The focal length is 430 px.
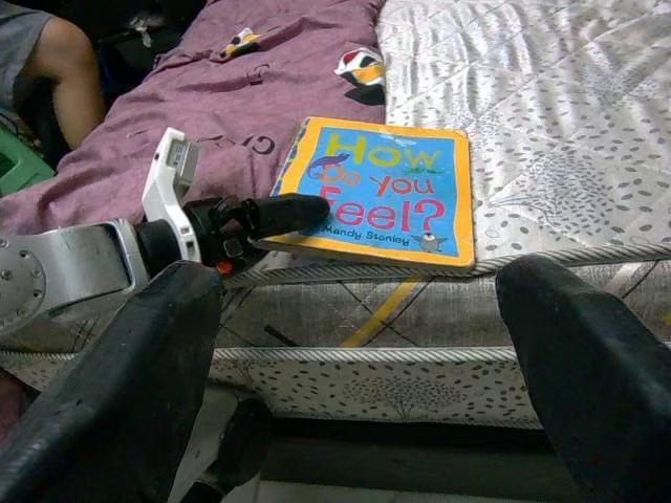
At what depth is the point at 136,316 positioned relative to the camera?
0.068 metres

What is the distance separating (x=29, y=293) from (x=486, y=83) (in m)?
0.470

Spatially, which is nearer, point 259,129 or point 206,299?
point 206,299

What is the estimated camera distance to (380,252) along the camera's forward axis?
1.017ft

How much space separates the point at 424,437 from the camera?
43.4cm

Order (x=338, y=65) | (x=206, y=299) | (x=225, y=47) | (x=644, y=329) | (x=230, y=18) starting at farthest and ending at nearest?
(x=230, y=18) → (x=225, y=47) → (x=338, y=65) → (x=206, y=299) → (x=644, y=329)

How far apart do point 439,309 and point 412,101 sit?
11.38 inches

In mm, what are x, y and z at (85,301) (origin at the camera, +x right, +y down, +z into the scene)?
(-139, 30, 238)

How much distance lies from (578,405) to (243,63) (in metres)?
0.711

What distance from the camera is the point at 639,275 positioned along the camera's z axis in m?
0.275

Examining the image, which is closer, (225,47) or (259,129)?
(259,129)

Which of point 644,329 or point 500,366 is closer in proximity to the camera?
point 644,329

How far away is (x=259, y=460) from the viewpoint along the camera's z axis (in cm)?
42.7

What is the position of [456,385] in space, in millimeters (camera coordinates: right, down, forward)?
(101, 114, 354)

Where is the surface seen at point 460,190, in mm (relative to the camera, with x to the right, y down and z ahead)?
(105, -48, 359)

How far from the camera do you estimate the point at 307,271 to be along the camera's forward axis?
1.100ft

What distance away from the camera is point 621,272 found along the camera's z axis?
27.8 cm

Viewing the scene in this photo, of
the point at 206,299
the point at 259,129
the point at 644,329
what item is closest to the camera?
the point at 644,329

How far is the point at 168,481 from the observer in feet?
0.233

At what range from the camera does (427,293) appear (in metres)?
0.311

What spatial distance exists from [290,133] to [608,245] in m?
0.293

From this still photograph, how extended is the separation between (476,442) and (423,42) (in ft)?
1.716

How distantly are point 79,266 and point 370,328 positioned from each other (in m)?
0.200
